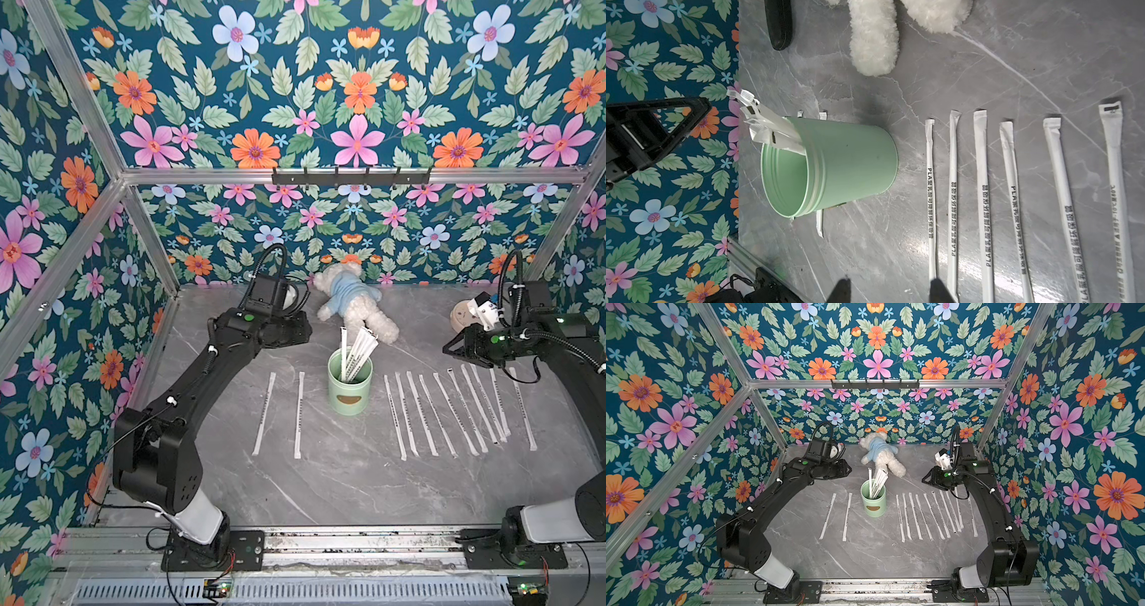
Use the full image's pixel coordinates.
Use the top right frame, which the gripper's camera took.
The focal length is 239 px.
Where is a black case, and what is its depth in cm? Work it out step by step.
Position in the image: (777, 8)
Endpoints: (765, 10), (792, 7)
Size in pixels = √((792 - 765)² + (10 - 7)²) = 27 px
True size ≈ 6.1 cm
Distance = focal length · true size / size in pixels = 239 · 6.1 / 27 = 54.0 cm
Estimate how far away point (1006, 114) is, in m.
0.271
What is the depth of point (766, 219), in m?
0.628
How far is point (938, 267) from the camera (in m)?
0.327
